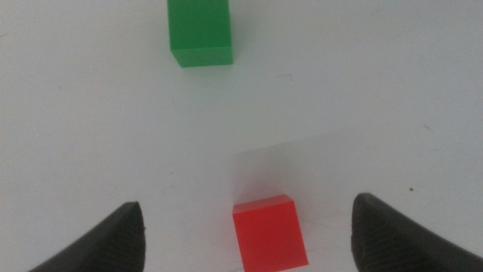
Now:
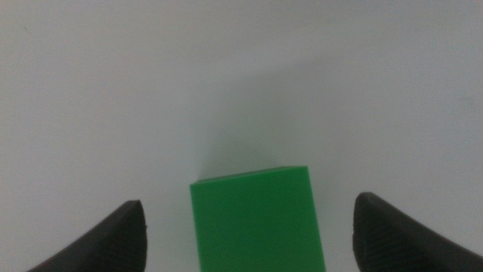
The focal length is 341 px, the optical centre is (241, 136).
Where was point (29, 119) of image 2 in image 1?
out of view
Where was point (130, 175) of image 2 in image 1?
[131, 16]
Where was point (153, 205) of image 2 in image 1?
[143, 33]
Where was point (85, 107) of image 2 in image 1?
out of view
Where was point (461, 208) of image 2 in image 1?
[328, 53]
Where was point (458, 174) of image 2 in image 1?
[329, 33]
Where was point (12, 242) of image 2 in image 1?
[64, 46]
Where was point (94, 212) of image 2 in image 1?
[110, 34]
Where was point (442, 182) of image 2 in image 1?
[318, 37]
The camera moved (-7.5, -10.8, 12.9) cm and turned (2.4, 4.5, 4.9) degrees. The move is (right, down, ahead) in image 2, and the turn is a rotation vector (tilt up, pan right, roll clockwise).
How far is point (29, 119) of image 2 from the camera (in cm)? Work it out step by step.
Same point in image 1: out of view, so can't triangulate
Estimated depth: about 18.2 cm
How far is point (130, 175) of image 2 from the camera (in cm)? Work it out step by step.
Same point in image 1: (131, 16)
Lens distortion: small
With the camera's turn undone = (131, 16) rotated by (-2.4, -4.5, -4.9) degrees = (93, 40)
Disparity in y = 40 - 175 = -135 px
Pixels from centre = 40 - 136 = -96 px
Depth = (focal length * move down - pixels from centre * move ahead) / disparity = (341 * (-10.8) - (-96) * 12.9) / (-135) = (-3682.8 - (-1238.4)) / (-135) = -2444.4 / (-135) = 18.1 cm
